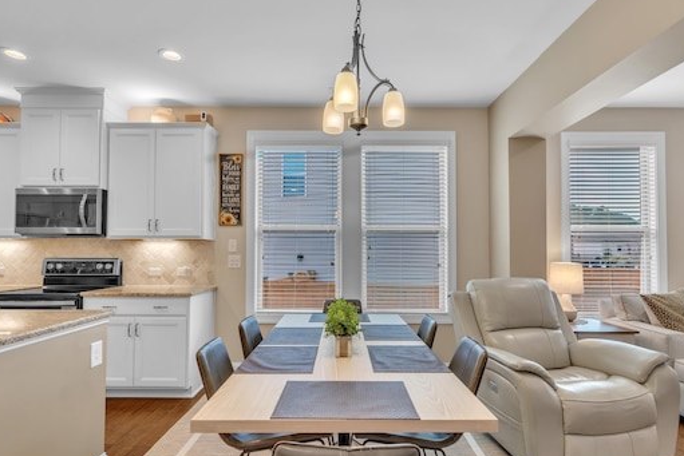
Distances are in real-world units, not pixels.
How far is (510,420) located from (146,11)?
326cm

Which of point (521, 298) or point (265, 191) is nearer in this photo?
point (521, 298)

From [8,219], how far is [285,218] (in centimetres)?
256

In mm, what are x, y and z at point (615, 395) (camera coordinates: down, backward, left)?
(901, -2221, -1468)

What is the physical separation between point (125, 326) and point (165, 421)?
0.94 meters

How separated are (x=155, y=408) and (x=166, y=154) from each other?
2242 mm

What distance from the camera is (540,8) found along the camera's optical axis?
260 centimetres

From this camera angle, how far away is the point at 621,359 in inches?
99.4

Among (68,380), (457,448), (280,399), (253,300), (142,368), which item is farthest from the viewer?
(253,300)

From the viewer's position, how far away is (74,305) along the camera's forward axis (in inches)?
138

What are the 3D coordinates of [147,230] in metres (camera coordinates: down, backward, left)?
(0.03, -3.95, 1.80)

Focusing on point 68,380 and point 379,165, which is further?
point 379,165

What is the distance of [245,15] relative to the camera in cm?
270

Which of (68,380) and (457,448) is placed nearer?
(68,380)

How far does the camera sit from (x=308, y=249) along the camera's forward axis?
432 centimetres

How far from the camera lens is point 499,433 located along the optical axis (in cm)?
251

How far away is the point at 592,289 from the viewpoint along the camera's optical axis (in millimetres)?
4192

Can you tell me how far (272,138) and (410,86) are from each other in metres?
1.45

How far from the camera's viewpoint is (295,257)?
4313 mm

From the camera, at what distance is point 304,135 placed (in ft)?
14.2

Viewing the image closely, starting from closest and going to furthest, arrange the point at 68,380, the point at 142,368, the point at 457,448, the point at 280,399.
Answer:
the point at 280,399 < the point at 68,380 < the point at 457,448 < the point at 142,368

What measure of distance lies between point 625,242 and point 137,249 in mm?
4881

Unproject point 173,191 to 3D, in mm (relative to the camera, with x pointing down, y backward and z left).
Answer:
(-332, -3973, 1569)
